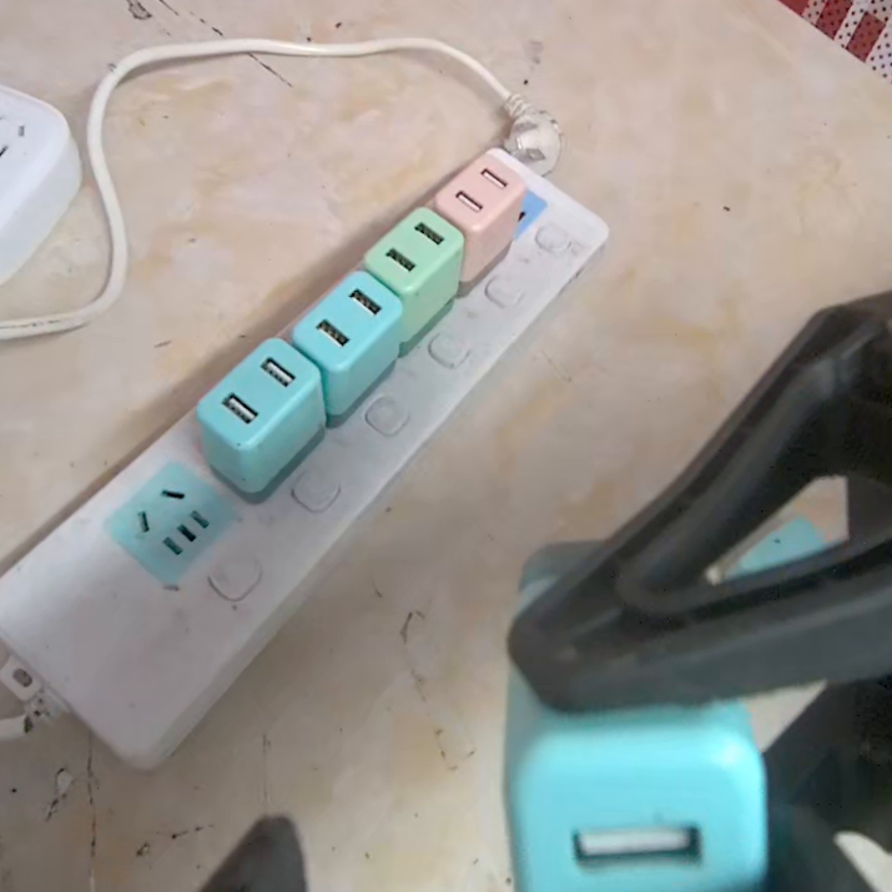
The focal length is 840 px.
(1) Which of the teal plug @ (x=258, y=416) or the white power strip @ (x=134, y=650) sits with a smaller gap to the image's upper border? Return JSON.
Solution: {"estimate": "the teal plug"}
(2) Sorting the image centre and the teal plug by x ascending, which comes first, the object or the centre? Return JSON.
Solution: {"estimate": "the object"}
